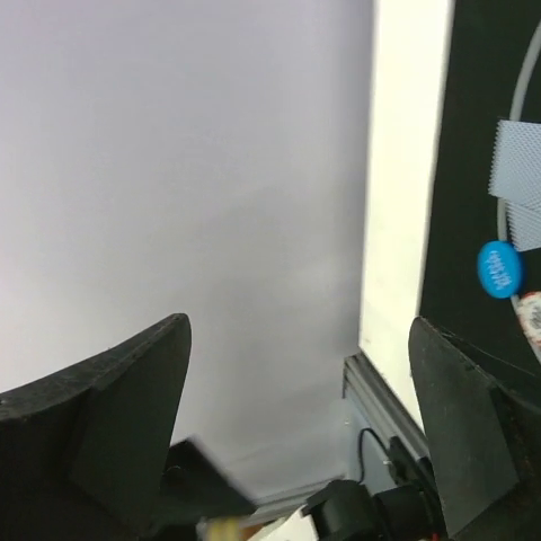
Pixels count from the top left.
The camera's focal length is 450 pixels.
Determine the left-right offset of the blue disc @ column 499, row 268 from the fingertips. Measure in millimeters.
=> Right by 167 mm
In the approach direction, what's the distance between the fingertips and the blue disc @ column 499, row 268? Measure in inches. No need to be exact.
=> About 6 in
